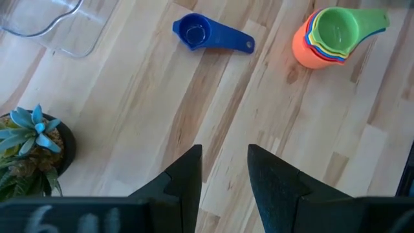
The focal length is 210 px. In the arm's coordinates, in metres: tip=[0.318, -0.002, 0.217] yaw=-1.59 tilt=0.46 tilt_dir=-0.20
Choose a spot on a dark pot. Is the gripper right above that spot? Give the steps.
Dark pot: at (69, 146)
Spot straight below the gripper: (202, 145)
Offset right in the image ≈ -0.181 m
Offset up in the image ≈ 0.000 m
Image right, in the arm's axes = (cos(yaw), sin(yaw)) = (cos(-1.59), sin(-1.59)) = (-0.019, -1.000)
Image up, in the arm's axes = (-sin(yaw), cos(yaw)) = (1.000, -0.019)
Move = offset right × image right + offset up × image up = -0.181 × (-0.019, -1.000) + 0.000 × (1.000, -0.019) = (0.003, 0.181) m
New position = tip + move = (0.318, -0.002) + (0.003, 0.181) = (0.321, 0.179) m
Length of the move = √(0.003² + 0.181²) = 0.181 m
Lined up (within 0.02 m)? 0.181 ≥ 0.02, so no
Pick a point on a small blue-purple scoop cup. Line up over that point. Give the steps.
Small blue-purple scoop cup: at (210, 35)
Spot straight below the gripper: (202, 145)
Offset right in the image ≈ 0.011 m
Offset up in the image ≈ 0.169 m
Image right, in the arm's axes = (cos(yaw), sin(yaw)) = (cos(-1.59), sin(-1.59)) = (-0.019, -1.000)
Image up, in the arm's axes = (-sin(yaw), cos(yaw)) = (1.000, -0.019)
Move = offset right × image right + offset up × image up = 0.011 × (-0.019, -1.000) + 0.169 × (1.000, -0.019) = (0.169, -0.014) m
New position = tip + move = (0.318, -0.002) + (0.169, -0.014) = (0.487, -0.016) m
Length of the move = √(0.169² + (-0.014)²) = 0.170 m
Already lined up (within 0.02 m)? 0.170 ≥ 0.02, so no
